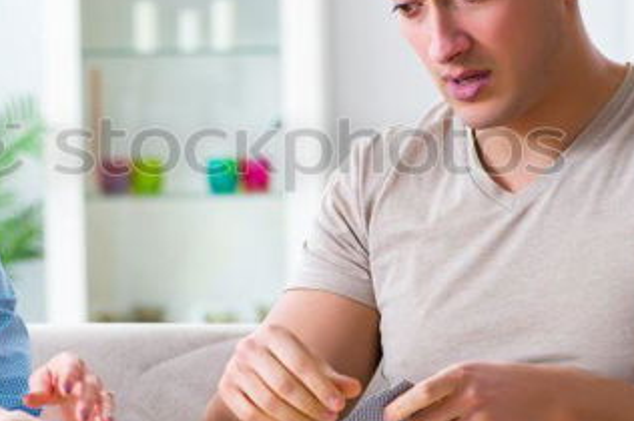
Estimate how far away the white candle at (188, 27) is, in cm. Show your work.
Endpoints: (189, 8), (189, 52)
Real size ≈ 13.4 cm
Apparent size = 52 − 8 = 44 px
Focal length ≈ 1740 px
Distance = focal length × real size / apparent size = 1740 × 13.4 / 44 = 529.9 cm
